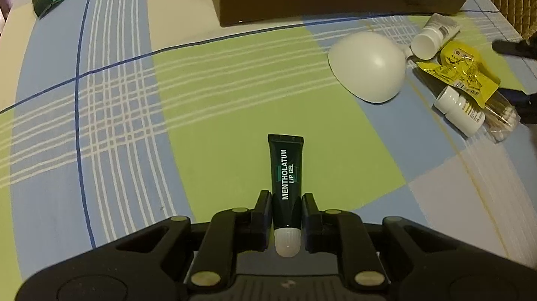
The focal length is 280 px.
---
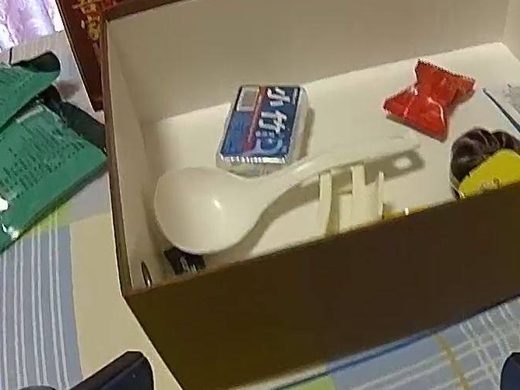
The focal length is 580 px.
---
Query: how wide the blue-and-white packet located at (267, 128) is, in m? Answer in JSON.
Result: {"result_m": 0.058}
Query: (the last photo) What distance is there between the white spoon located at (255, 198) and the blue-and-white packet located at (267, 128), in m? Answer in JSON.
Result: {"result_m": 0.055}
